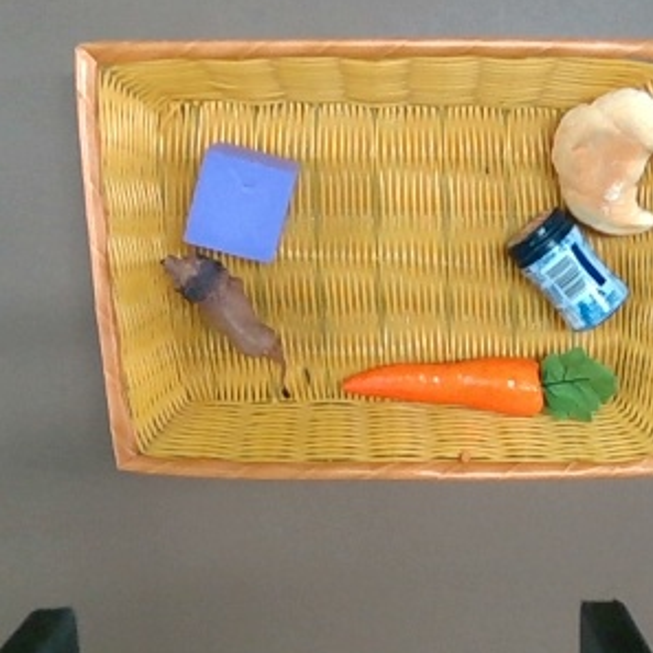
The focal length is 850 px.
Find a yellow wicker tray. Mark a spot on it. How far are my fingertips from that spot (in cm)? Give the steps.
Where the fingertips would meet: pixel (333, 616), depth ≈ 16.4 cm
Yellow wicker tray: pixel (108, 258), depth ≈ 54.9 cm
Ahead = object depth − fingertip depth = 54.9 − 16.4 = 38.5 cm
Right of the fingertips ≈ -17.0 cm
Down from the fingertips ≈ -9.1 cm
Straight-line distance = √(ahead² + right² + down²) = √(38.5² + (-17.0)² + (-9.1)²) = 43.1 cm
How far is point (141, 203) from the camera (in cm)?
57.8
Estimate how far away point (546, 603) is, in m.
0.655
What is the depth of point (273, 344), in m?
0.578
